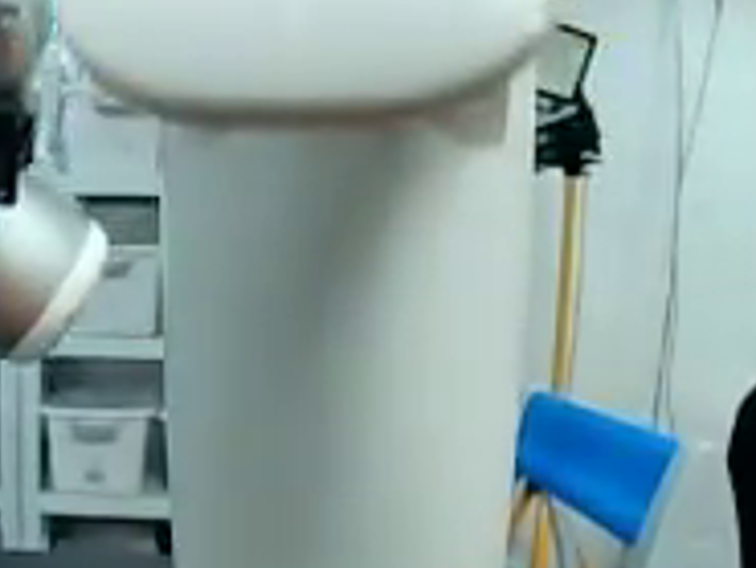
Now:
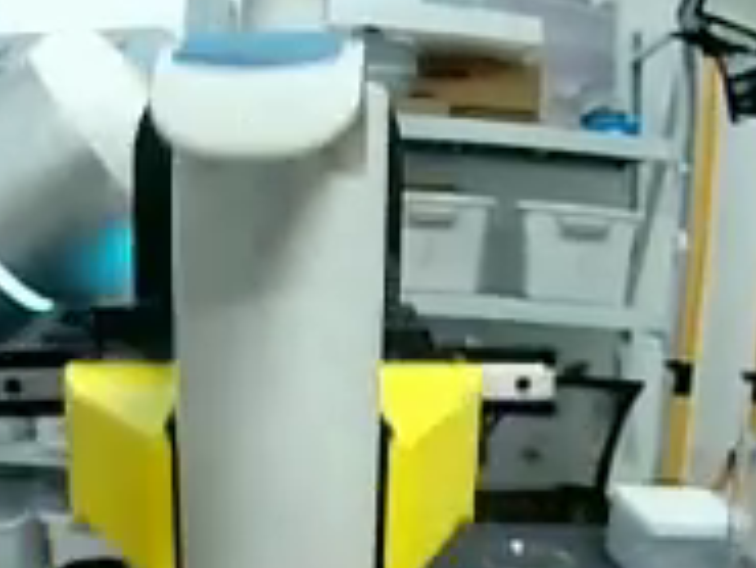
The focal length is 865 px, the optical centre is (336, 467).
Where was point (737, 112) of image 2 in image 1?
[537, 162]
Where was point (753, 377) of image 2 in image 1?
hidden
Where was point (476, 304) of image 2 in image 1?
hidden
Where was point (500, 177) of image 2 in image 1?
hidden
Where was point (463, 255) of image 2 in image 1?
hidden
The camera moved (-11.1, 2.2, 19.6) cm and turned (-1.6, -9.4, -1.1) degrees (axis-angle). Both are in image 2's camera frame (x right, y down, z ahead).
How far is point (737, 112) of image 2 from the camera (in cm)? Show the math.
In image 1: (537, 162)
Lens distortion: too large to triangulate
Depth: about 205.6 cm
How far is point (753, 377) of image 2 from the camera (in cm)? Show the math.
In image 1: hidden, so can't triangulate
Depth: about 201.6 cm
